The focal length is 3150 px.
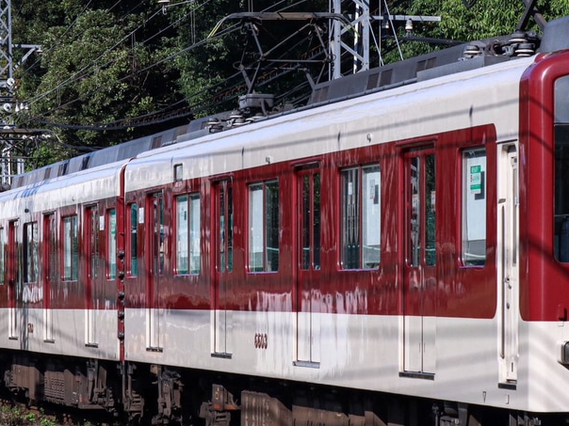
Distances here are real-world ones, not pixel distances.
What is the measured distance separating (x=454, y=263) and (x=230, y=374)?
32.1 feet

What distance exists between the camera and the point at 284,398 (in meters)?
27.6

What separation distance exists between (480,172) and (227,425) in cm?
1091

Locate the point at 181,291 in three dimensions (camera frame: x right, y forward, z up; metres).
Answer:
(-1.01, 31.00, -0.78)

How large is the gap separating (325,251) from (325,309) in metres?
0.45

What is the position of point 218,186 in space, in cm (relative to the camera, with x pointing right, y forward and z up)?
(-61, 2918, 24)

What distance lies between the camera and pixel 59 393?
4150 cm

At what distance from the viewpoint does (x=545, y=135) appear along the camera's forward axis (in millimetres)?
18022

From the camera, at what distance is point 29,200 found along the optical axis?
142ft

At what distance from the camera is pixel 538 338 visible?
17.9m

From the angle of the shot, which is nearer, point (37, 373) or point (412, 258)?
point (412, 258)

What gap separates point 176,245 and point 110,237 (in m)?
4.31

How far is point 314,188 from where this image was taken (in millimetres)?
24897

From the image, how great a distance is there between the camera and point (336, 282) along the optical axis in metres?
24.0

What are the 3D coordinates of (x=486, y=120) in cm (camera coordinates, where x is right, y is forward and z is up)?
(124, 1930, 57)

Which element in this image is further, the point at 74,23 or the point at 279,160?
the point at 74,23

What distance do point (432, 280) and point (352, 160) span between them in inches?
106

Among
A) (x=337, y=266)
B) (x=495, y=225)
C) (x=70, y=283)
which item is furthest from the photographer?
(x=70, y=283)

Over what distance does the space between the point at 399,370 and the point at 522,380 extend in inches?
149

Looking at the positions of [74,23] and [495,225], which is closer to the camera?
[495,225]

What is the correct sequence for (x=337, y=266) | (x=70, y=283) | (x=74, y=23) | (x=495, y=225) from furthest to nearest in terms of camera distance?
(x=74, y=23) > (x=70, y=283) > (x=337, y=266) > (x=495, y=225)

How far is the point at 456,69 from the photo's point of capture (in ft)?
72.0

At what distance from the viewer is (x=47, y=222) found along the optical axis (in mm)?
41379
